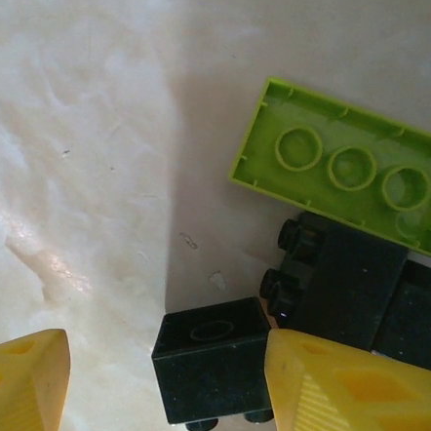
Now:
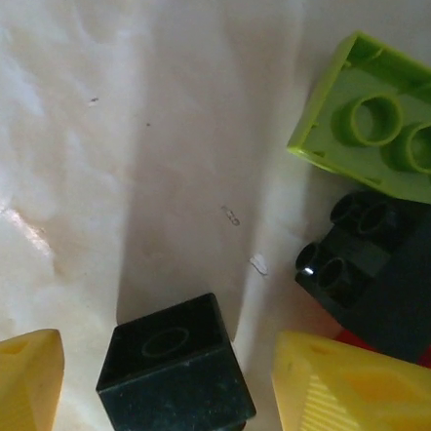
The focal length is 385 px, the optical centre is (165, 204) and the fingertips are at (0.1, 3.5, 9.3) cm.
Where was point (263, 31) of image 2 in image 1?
[200, 81]
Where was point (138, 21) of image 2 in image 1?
[97, 85]
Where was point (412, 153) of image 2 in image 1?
[335, 174]
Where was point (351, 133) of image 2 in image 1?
[278, 161]
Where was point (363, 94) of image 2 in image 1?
[283, 128]
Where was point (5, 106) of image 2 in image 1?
out of view
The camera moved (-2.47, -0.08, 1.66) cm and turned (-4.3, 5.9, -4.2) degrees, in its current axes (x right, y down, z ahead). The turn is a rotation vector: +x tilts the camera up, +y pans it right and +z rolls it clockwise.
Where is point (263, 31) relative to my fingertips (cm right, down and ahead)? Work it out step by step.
Match in image 1: (200, 81)
Lens distortion: small
Without the rotation = (200, 81) rotated by (4.3, -5.9, 4.2) degrees = (171, 51)
Shift in x = 171 - 263 = -92 px
Pixels from centre = 171 - 165 = 6 px
Depth = (focal length * move right - pixels from centre * move ahead) / shift = (385 * (-2.47) - 6 * 1.66) / (-92) = (-950.95 - 9.96) / (-92) = -960.91 / (-92) = 10.4 cm
Right of the camera = (x - centre x) * depth / focal length = (263 - 165) * 10.4 / 385 = 2.6 cm
Down from the camera = (y - centre y) * depth / focal length = (31 - 204) * 10.4 / 385 = -4.7 cm
Offset = (right, down, depth) - fingertips = (2.6, -4.7, 10.4) - (0.1, 3.5, 9.3) = (2.5, -8.2, 1.1) cm
Between the fingers? no
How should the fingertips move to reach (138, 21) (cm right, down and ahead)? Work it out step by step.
Match in image 1: (97, 85)
Lens distortion: small
Without the rotation = (97, 85) rotated by (4.3, -5.9, 4.2) degrees = (63, 43)
Shift in x = 63 - 138 = -75 px
Pixels from centre = 63 - 165 = -102 px
Depth = (focal length * move right - pixels from centre * move ahead) / shift = (385 * (-2.47) - (-102) * 1.66) / (-75) = (-950.95 - (-169.32)) / (-75) = -781.63 / (-75) = 10.4 cm
Right of the camera = (x - centre x) * depth / focal length = (138 - 165) * 10.4 / 385 = -0.7 cm
Down from the camera = (y - centre y) * depth / focal length = (21 - 204) * 10.4 / 385 = -4.9 cm
Offset = (right, down, depth) - fingertips = (-0.7, -4.9, 10.4) - (0.1, 3.5, 9.3) = (-0.8, -8.4, 1.1) cm
Between the fingers? no
